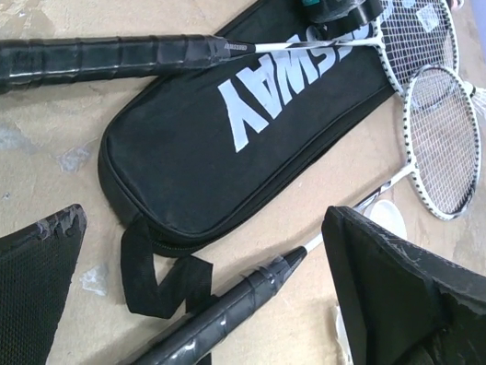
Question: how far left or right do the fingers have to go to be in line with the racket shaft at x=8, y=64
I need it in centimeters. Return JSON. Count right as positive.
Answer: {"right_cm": -9.9}

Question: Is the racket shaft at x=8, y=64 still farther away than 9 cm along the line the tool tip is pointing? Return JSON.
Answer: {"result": false}

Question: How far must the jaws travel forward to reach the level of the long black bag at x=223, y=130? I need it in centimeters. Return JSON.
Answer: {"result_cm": 12.4}

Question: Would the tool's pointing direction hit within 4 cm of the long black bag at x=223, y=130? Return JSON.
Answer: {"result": false}

